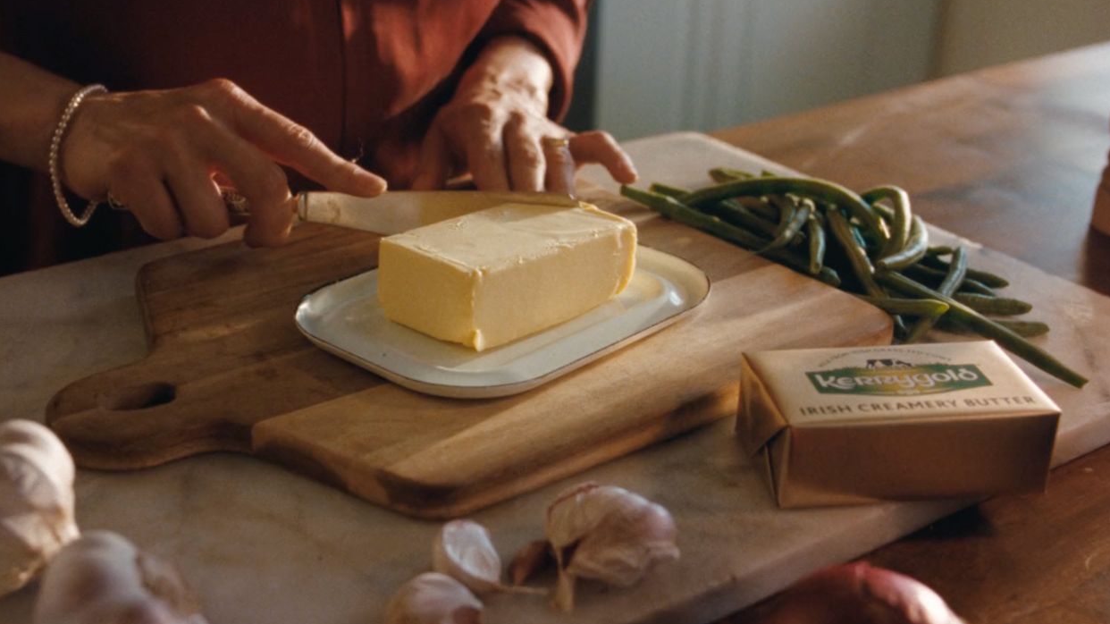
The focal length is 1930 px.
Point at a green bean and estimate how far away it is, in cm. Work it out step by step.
Pixel: (988, 329)
Edges: (882, 273), (1087, 383)
Apparent size = √((1087 − 882)² + (383 − 273)²) = 233 px
Actual size ≈ 10.1 cm
Distance = focal length × actual size ÷ apparent size = 1930 × 10.1 ÷ 233 = 83.7 cm
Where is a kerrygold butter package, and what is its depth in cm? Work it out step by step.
Pixel: (894, 422)
Edges: (736, 418), (1056, 427)
Apparent size = √((1056 − 736)² + (427 − 418)²) = 320 px
Actual size ≈ 12.0 cm
Distance = focal length × actual size ÷ apparent size = 1930 × 12.0 ÷ 320 = 72.4 cm
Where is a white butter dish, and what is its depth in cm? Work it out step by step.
Pixel: (506, 363)
Edges: (315, 343), (710, 291)
Apparent size = √((710 − 315)² + (343 − 291)²) = 398 px
Actual size ≈ 17.0 cm
Distance = focal length × actual size ÷ apparent size = 1930 × 17.0 ÷ 398 = 82.4 cm
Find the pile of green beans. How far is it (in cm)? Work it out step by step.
Pixel: (862, 254)
Edges: (622, 186), (1085, 379)
Apparent size = √((1085 − 622)² + (379 − 186)²) = 502 px
Actual size ≈ 24.0 cm
Distance = focal length × actual size ÷ apparent size = 1930 × 24.0 ÷ 502 = 92.3 cm
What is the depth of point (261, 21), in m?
0.97
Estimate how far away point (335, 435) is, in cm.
74.5
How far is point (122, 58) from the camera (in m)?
0.97
